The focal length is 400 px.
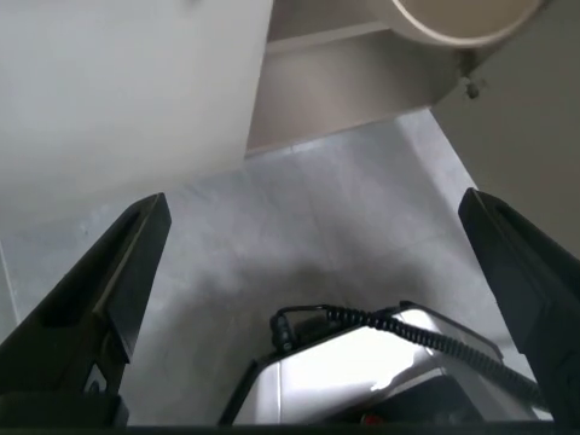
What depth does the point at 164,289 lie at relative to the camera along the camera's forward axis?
0.69 m

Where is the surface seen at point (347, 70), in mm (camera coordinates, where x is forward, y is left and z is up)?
(703, -102, 261)

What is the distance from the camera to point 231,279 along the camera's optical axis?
71.4cm

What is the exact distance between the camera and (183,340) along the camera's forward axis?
683 mm

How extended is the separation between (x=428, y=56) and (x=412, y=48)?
0.04m

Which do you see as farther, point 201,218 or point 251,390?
point 201,218

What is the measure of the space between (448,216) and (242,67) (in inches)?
23.71

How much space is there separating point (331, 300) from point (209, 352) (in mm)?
242

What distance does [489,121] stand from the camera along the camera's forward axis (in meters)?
0.62

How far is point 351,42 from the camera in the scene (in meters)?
0.71

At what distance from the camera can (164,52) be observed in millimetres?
324

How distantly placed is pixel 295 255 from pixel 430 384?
1.063 feet

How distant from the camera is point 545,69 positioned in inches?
20.28

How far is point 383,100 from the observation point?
2.349ft

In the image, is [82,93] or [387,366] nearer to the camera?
[82,93]

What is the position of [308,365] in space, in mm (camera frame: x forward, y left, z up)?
(494, -23, -187)

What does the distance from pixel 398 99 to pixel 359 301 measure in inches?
15.14

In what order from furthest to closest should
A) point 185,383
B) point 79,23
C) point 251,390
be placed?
point 185,383, point 251,390, point 79,23

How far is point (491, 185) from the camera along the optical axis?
0.67 meters

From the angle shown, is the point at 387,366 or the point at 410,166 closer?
the point at 387,366

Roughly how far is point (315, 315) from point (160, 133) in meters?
0.30

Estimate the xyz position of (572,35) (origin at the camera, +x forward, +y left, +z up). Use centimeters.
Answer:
(47.1, -33.7, 21.7)

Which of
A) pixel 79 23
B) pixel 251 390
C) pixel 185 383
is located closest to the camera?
pixel 79 23
